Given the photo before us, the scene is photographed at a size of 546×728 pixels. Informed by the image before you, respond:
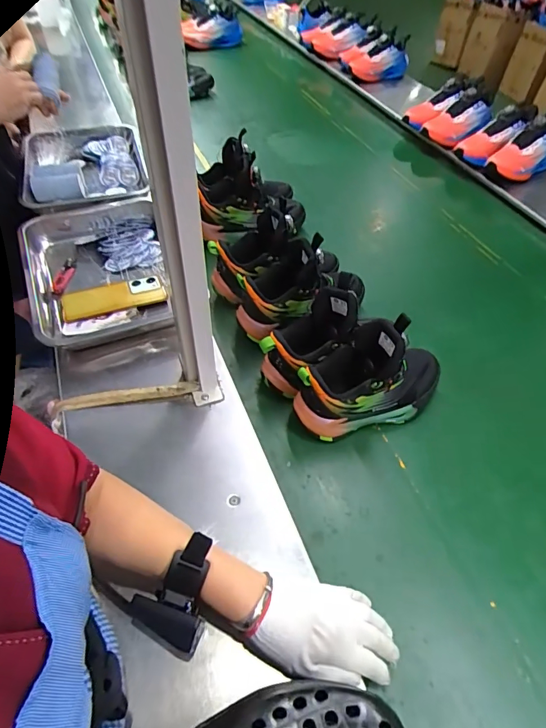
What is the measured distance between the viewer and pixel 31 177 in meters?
0.906

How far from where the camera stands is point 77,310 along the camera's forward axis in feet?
2.281

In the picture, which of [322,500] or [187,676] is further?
[322,500]

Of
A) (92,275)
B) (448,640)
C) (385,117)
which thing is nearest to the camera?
(448,640)

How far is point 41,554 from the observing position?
26.5 cm

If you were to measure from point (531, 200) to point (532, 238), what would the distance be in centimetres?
11.8

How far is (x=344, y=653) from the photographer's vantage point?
40.1cm

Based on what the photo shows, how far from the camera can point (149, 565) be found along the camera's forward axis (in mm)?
406

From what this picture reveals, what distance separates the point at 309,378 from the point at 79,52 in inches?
77.63

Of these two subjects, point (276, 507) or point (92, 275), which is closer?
point (276, 507)

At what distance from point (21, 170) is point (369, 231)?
76.7 centimetres

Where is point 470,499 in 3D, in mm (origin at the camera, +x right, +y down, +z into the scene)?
(257, 177, 565)

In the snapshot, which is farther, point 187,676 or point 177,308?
point 177,308

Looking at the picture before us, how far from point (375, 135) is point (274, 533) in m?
1.279

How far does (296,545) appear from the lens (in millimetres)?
489

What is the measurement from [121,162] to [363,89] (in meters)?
0.992

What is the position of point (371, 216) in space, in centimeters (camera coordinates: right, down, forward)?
(23.2, -34.5, 101.5)

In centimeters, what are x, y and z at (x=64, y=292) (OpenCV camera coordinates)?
(-35.5, -12.2, 73.6)

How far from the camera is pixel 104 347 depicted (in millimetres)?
681

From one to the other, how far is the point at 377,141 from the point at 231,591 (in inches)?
51.76

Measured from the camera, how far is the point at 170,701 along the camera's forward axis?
15.97 inches

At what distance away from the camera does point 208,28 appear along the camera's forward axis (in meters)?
1.658

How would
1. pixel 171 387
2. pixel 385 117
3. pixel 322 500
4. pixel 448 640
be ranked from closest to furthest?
pixel 448 640 < pixel 322 500 < pixel 171 387 < pixel 385 117
